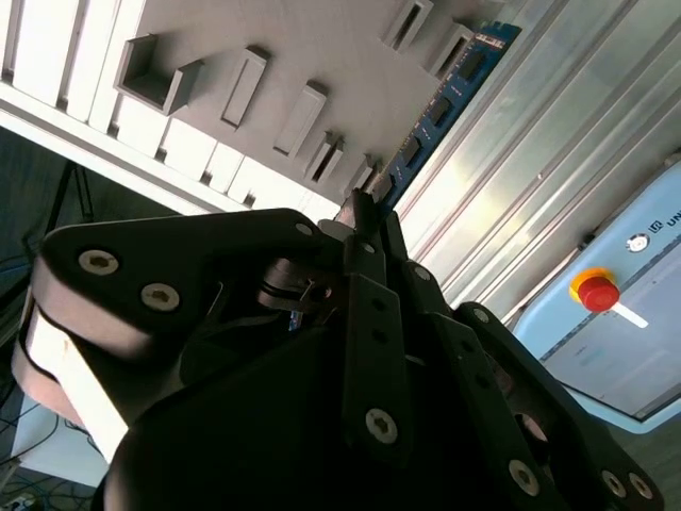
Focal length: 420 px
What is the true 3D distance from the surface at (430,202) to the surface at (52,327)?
around 12.5 inches
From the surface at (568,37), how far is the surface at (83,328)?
around 13.4 inches
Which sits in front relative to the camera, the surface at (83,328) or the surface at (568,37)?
the surface at (83,328)
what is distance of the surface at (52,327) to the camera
around 2.9 inches
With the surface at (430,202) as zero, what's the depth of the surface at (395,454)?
around -11.6 inches
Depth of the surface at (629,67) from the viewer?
around 11.8 inches
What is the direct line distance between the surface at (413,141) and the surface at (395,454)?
around 4.7 inches
